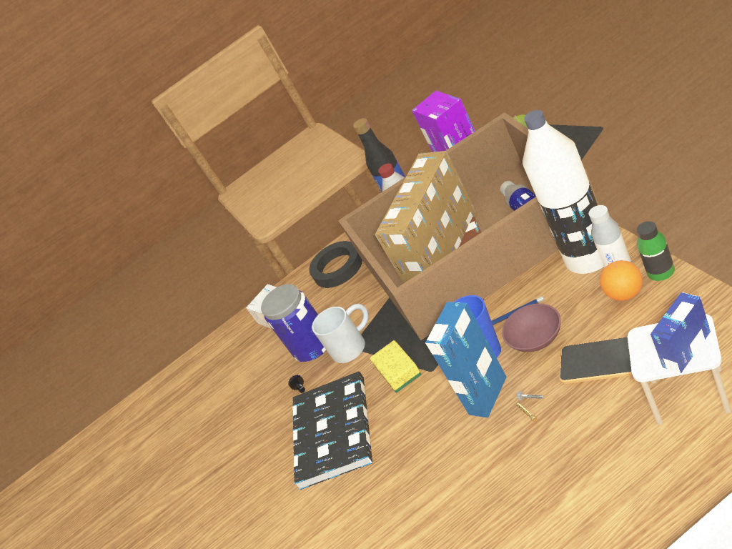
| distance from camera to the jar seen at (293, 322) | 1.63 m |
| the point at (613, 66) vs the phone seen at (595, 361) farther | the point at (613, 66) |
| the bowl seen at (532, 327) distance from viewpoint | 1.50 m |
